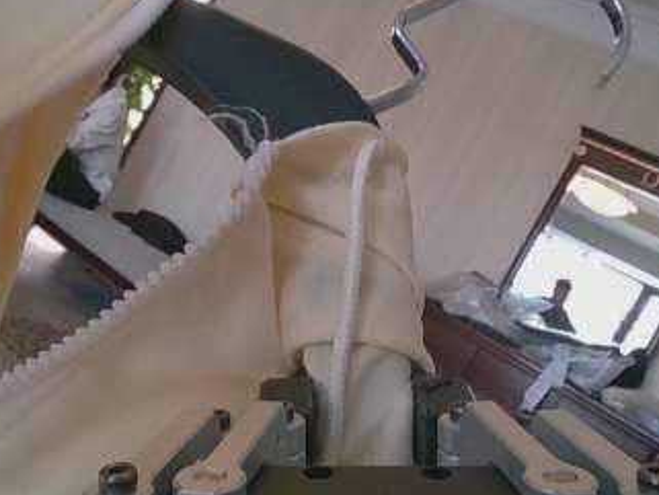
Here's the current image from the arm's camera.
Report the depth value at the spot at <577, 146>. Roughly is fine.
3.6 m.

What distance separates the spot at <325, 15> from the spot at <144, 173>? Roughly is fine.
1.4 m.

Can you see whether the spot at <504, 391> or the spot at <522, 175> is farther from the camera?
The spot at <522, 175>.

